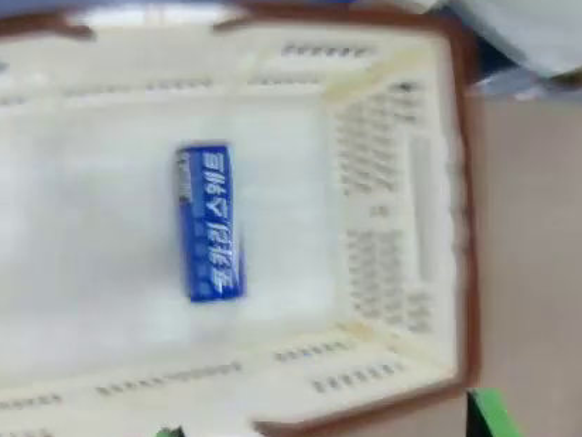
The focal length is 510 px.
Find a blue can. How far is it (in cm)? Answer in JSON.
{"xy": [208, 222], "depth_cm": 42.1}
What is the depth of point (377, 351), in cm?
42.0
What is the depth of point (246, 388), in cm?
36.3
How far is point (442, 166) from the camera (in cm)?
32.6
